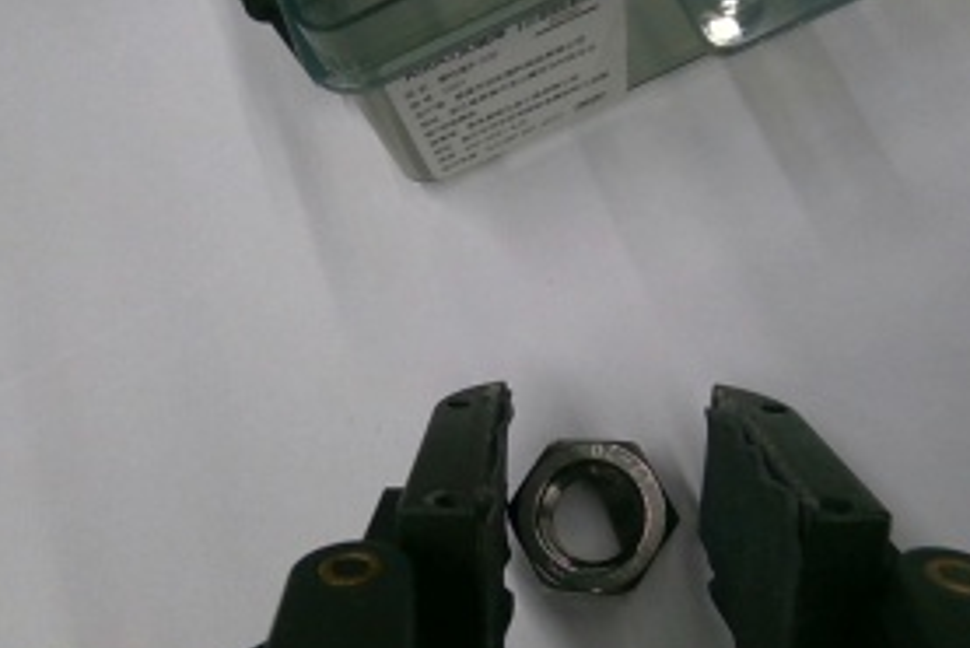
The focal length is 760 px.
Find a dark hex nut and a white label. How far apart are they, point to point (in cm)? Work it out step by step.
Dark hex nut: pixel (607, 467), depth ≈ 10.7 cm
White label: pixel (509, 85), depth ≈ 11.2 cm
Difference in the image plane ≈ 5.8 cm
Depth difference = 11.2 - 10.7 = 0.5 cm
Straight-line distance = √(difference in the image plane² + depth difference²) = √(5.8² + 0.5²) = 5.8 cm
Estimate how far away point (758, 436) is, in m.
0.081
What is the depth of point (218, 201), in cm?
13.9
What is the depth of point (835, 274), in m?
0.119
